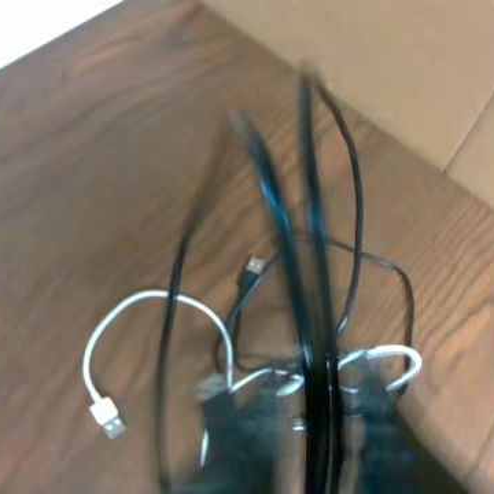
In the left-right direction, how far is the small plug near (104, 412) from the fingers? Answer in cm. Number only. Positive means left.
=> +15.6
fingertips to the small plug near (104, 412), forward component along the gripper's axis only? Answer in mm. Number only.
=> 178
